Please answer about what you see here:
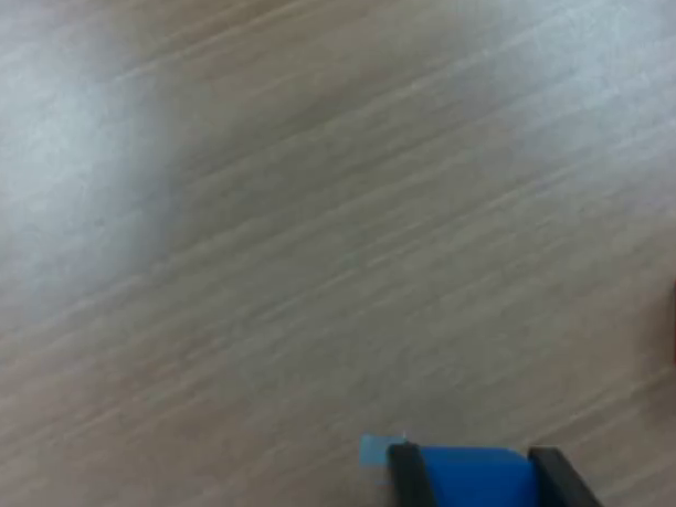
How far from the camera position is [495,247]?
190 millimetres

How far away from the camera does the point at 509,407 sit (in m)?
0.184

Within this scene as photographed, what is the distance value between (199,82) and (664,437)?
0.530 ft

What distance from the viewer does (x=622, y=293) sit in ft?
0.620

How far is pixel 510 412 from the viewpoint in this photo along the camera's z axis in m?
0.183

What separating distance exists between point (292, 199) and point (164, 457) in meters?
0.077

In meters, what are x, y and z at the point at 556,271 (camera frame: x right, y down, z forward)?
(0.061, 0.005, 0.189)

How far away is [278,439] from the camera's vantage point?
18.1 cm

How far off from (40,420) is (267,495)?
0.206 feet

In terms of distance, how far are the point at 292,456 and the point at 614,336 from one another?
9.4cm

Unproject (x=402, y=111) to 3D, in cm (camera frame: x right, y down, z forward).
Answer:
(1.9, -4.1, 19.5)

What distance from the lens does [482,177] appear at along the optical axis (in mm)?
193

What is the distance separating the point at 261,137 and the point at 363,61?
1.47 inches

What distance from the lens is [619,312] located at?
7.41 inches

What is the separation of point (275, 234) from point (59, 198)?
6.0 centimetres

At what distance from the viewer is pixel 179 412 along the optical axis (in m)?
0.181

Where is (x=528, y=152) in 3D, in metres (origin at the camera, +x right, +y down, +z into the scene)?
(0.055, -0.029, 0.194)

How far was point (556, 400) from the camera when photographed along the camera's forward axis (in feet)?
0.605
